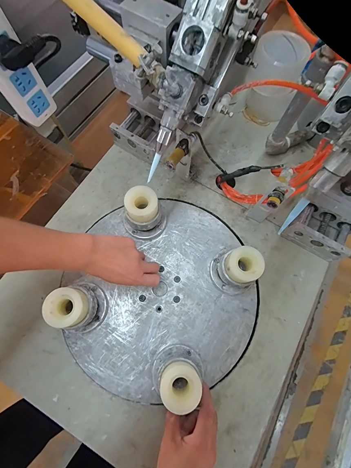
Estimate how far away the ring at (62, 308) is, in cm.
32.7
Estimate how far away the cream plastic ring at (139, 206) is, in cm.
37.7
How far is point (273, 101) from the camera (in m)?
0.42
